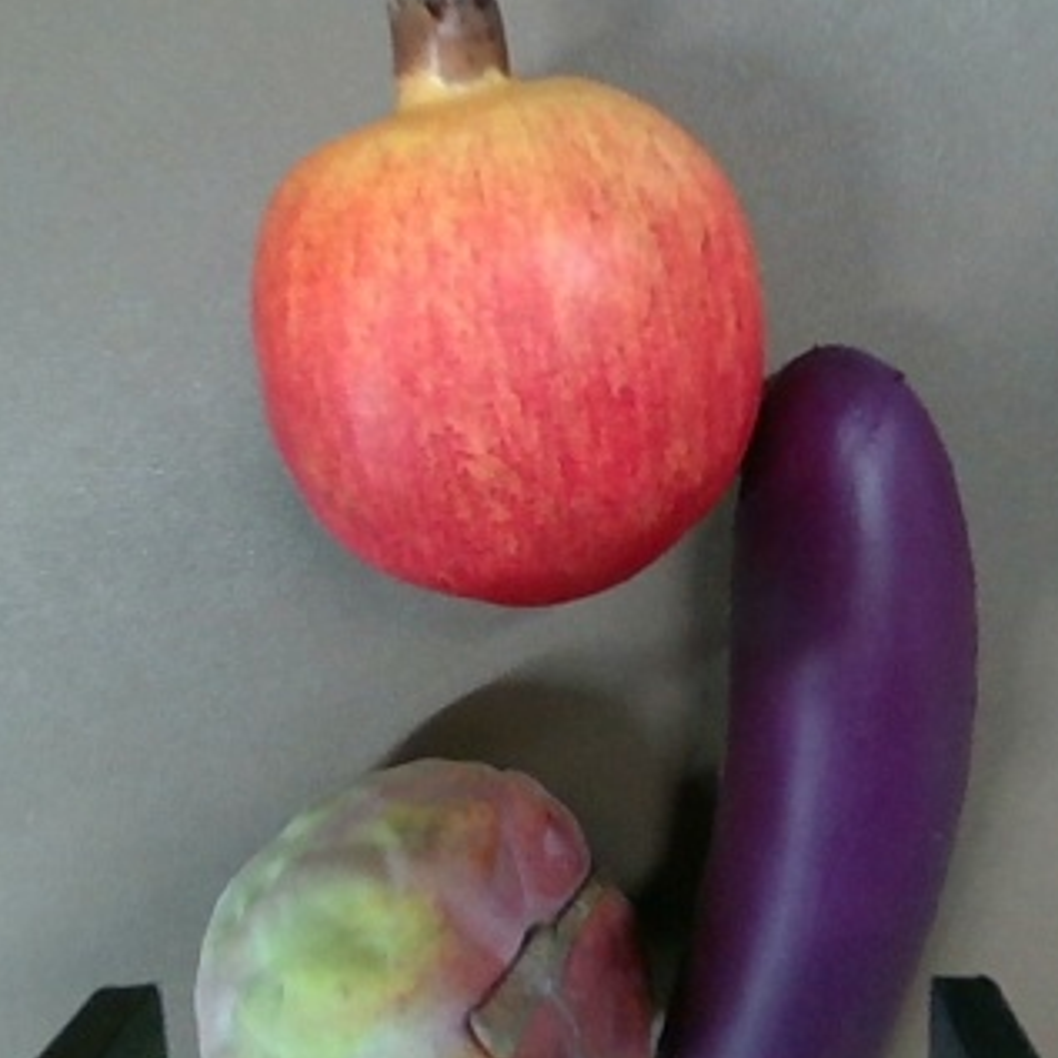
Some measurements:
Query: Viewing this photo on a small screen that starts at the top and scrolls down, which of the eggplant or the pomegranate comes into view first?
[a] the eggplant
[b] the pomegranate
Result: [b]
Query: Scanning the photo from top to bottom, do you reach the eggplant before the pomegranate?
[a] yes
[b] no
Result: [b]
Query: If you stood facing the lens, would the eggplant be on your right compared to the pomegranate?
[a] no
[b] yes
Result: [a]
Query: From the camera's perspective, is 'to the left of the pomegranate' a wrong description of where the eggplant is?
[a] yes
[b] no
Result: [a]
